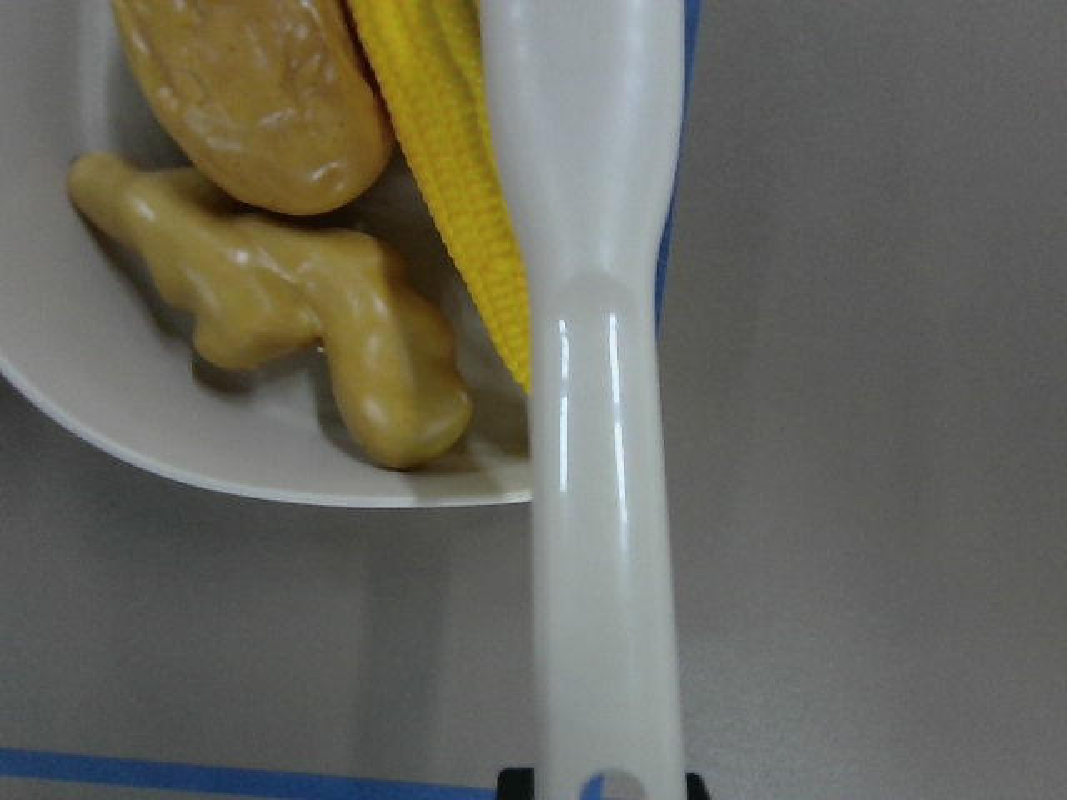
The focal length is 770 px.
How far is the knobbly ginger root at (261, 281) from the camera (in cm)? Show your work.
Actual size ≈ 13.5 cm
Opposite edges: (71, 167), (470, 407)
Size in pixels = sqrt((470 - 71)^2 + (407 - 167)^2) = 466 px
Distance from the camera = focal length * actual size / size in pixels = 770 * 13.5 / 466 = 22.3 cm
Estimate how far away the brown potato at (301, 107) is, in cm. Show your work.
Actual size ≈ 6.1 cm
Opposite edges: (152, 107), (382, 107)
Size in pixels = 382 - 152 = 230 px
Distance from the camera = focal length * actual size / size in pixels = 770 * 6.1 / 230 = 20.4 cm
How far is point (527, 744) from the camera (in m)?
0.267
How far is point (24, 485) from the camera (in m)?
0.253
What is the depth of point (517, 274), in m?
0.191
